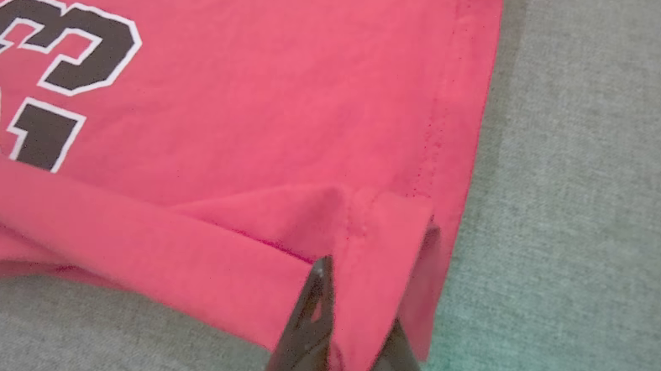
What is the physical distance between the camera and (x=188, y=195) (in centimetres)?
14.1

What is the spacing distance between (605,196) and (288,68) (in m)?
0.12

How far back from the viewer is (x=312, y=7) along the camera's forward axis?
0.18m

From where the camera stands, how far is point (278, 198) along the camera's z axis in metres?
0.12

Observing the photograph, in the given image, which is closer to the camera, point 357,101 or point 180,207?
point 180,207

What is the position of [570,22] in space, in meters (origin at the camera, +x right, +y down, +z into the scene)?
(0.099, -0.067, 0.176)

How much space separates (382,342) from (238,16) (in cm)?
15.4

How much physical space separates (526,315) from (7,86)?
0.21m

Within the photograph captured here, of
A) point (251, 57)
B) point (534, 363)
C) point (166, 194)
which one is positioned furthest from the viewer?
point (251, 57)

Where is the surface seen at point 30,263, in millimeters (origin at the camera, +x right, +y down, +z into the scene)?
(-97, 25, 131)

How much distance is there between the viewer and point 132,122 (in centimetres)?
15.5

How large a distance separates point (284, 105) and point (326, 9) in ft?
0.17

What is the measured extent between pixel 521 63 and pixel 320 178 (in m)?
0.09

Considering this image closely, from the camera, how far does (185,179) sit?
144 mm

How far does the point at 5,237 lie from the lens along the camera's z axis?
0.13m

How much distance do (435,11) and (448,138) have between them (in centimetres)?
5.7

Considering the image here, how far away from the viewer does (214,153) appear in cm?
14.8

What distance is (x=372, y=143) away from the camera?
14.5 centimetres

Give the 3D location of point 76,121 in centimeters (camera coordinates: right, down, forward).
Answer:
(-9.4, -2.4, 15.7)

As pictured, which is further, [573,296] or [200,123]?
[200,123]

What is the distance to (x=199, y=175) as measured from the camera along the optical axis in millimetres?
144

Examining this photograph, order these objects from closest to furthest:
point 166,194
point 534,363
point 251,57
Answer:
point 534,363, point 166,194, point 251,57

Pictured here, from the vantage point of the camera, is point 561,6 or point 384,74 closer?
point 384,74
